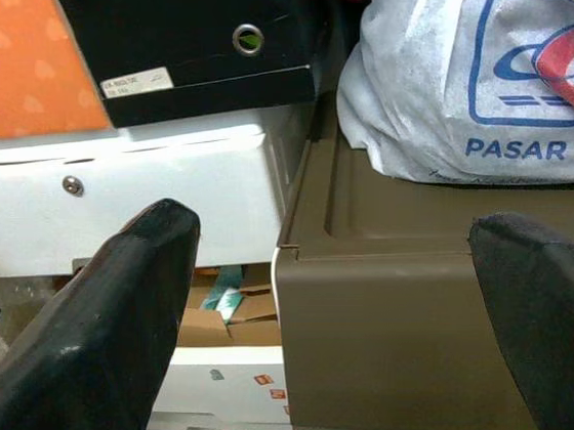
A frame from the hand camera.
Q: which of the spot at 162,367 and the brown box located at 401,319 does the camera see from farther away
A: brown box located at 401,319
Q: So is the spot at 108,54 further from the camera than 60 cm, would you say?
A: Nope.
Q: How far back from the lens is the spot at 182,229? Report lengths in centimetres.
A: 8.8
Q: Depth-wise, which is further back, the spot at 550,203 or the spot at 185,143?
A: spot at 185,143
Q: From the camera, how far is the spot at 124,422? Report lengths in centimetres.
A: 6.5
